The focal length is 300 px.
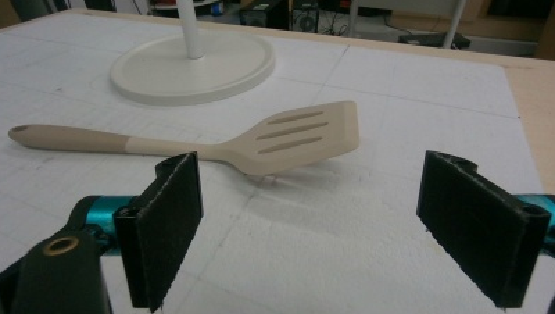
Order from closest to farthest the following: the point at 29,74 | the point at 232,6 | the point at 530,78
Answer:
the point at 530,78 → the point at 29,74 → the point at 232,6

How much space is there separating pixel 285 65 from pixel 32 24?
52.9 centimetres

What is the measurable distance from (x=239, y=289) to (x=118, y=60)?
13.96 inches

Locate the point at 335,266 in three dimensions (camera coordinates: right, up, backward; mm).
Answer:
(34, -64, -177)

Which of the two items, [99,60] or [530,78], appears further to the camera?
[99,60]

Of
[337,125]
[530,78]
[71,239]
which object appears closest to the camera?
[71,239]

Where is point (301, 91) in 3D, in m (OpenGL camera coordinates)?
(0.027, 0.074, -0.339)

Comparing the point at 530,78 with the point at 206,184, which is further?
the point at 530,78

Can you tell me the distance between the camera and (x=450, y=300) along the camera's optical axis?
159mm

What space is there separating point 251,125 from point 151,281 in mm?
228

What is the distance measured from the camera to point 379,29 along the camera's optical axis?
93.55 inches

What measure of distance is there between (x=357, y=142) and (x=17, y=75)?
1.487 ft

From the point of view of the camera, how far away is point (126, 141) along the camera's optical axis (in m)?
0.260

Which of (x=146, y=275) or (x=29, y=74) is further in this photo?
(x=29, y=74)

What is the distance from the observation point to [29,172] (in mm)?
248

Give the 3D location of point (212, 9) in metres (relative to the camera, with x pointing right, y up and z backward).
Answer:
(-0.608, 1.396, -2.842)

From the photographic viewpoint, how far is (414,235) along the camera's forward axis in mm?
191

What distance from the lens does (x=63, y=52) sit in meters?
0.459

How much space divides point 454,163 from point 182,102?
285mm

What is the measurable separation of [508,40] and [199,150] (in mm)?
2563

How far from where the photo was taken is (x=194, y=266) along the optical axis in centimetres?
18.0

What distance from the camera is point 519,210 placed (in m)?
0.065

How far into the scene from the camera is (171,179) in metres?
0.081
